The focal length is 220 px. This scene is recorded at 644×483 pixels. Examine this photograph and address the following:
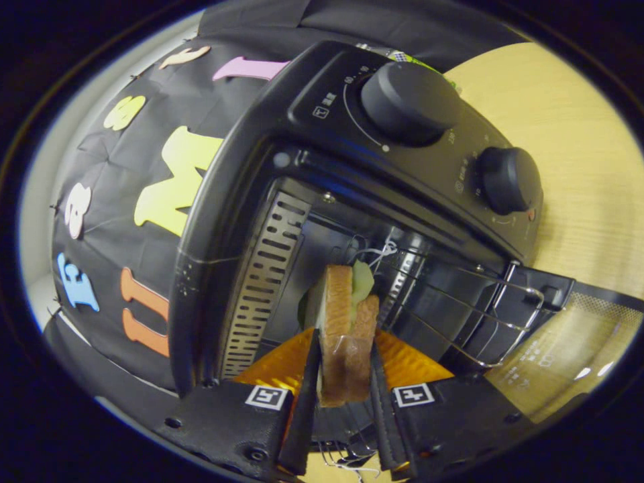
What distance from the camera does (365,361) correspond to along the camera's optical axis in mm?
100

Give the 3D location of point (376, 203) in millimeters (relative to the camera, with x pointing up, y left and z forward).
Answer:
(15, -18, 73)

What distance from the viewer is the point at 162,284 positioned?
0.496 m

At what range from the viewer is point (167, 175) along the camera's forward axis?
19.95 inches

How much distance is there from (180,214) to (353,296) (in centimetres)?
56.6

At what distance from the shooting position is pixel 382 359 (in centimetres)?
9.5

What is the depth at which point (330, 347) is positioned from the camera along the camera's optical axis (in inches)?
4.21

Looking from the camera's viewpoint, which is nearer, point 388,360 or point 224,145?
point 224,145

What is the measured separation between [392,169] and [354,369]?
4.38 inches

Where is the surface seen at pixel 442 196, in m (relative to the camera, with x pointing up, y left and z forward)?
(0.018, -0.040, 0.065)

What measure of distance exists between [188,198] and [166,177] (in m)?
0.139

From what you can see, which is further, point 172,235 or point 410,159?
point 172,235

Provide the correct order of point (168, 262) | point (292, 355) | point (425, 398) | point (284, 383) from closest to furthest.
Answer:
1. point (425, 398)
2. point (284, 383)
3. point (292, 355)
4. point (168, 262)

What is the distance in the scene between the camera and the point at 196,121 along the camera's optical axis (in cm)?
50.3

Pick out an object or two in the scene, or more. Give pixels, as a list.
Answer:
- open toaster oven [336,221]
- sandwich [344,329]

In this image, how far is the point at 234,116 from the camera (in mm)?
494

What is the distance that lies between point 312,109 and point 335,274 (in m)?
0.106

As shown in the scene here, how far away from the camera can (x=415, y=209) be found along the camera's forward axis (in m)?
0.072
